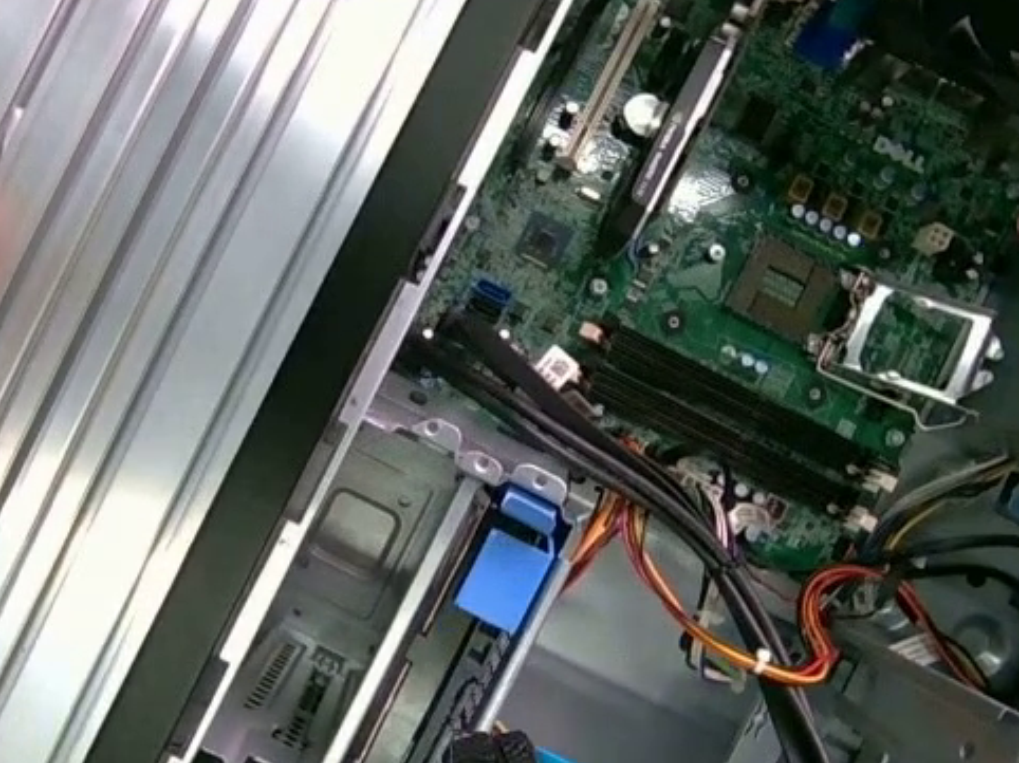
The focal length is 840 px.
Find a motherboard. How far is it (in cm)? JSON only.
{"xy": [749, 280], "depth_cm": 39.0}
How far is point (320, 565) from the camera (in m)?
0.402
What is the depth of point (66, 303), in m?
0.408
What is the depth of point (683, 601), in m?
0.408
